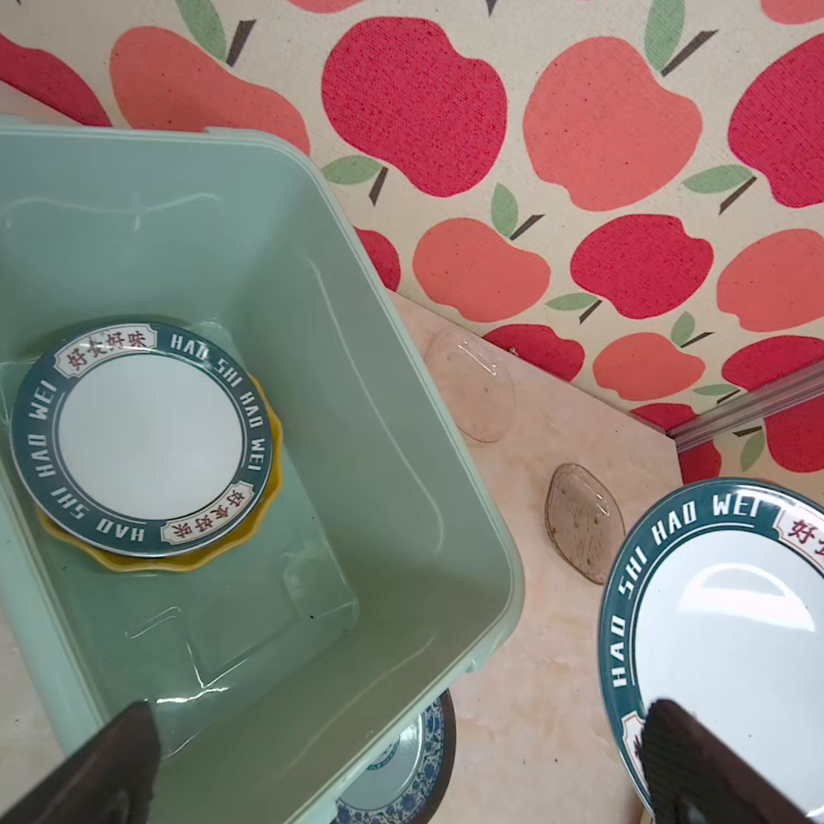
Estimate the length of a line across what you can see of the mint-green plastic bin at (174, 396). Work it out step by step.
True size ≈ 49.0 cm
Edge pixels: (52, 127), (364, 814)
Size in pixels = √((364 - 52)² + (814 - 127)²) = 755 px
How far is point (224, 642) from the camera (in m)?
0.40
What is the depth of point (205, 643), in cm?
39.1
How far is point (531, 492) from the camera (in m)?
0.65
